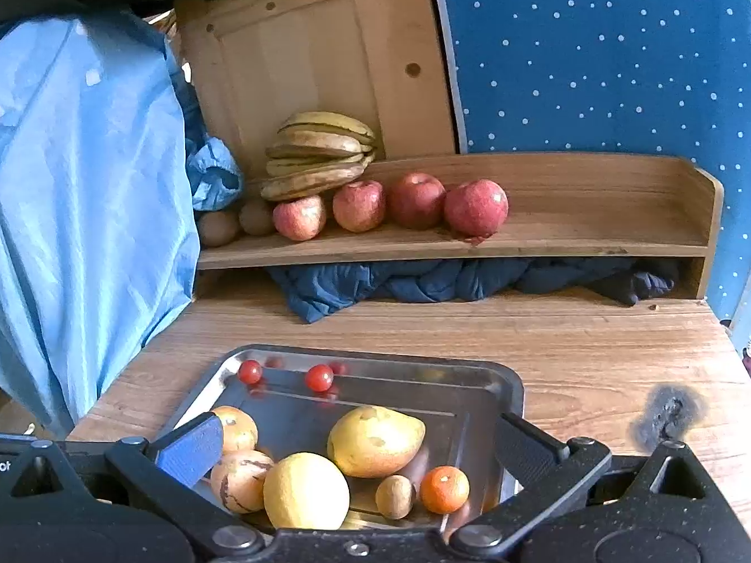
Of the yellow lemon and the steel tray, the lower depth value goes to the yellow lemon.
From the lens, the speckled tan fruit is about 0.266 meters away.
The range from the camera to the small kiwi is 0.255 meters.
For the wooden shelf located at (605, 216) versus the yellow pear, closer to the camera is the yellow pear.
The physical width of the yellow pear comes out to 0.060 meters.
